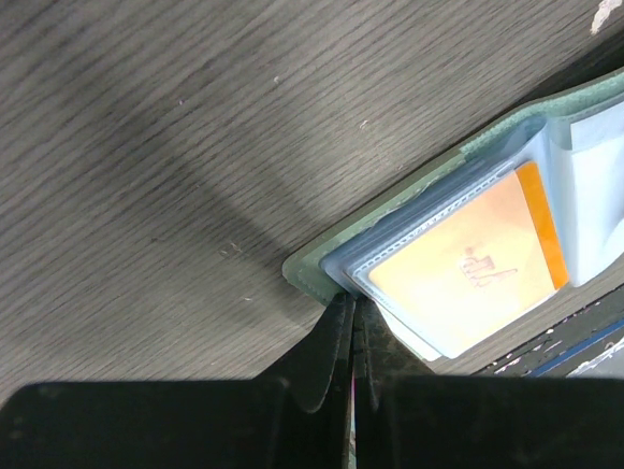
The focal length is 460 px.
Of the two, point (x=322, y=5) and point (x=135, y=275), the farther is point (x=135, y=275).
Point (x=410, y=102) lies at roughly 10.3 cm from the camera.
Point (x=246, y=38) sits 8.2 cm from the camera.
